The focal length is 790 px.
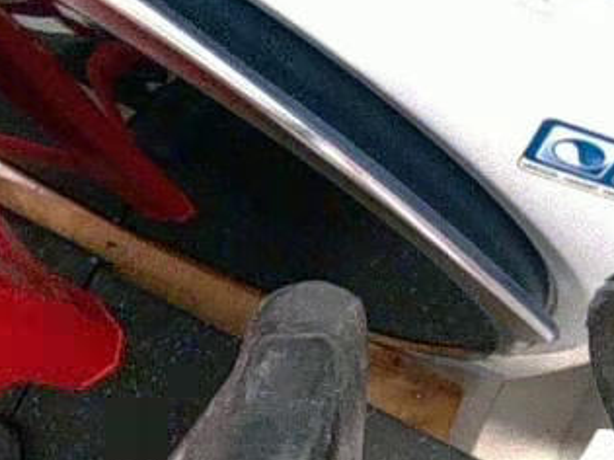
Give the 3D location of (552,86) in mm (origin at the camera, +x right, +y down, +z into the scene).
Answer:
(56, -32, 179)

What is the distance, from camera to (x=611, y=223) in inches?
9.23

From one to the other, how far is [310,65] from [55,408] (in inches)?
23.37

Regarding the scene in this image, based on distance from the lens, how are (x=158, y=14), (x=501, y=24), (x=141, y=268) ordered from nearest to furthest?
(x=501, y=24)
(x=158, y=14)
(x=141, y=268)

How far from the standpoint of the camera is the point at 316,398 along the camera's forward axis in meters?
0.067

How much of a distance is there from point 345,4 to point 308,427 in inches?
5.23

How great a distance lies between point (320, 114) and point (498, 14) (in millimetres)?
61

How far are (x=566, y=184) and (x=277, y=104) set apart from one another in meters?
0.084

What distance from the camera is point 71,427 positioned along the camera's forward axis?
27.90 inches

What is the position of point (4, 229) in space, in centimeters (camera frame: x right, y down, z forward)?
(-24.4, 0.0, 65.8)

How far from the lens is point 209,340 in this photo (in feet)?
2.353

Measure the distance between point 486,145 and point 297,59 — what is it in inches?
2.22

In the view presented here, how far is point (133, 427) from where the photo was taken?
2.294 feet

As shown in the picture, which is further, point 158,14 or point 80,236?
point 80,236

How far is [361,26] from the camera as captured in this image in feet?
0.606

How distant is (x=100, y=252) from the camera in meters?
0.808

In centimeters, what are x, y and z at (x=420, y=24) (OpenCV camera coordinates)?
(2.5, -4.4, 17.5)

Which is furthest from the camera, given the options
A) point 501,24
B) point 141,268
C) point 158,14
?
point 141,268

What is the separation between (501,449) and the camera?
0.792 meters

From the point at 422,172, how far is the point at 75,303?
1.698 ft

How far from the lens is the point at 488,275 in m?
0.238
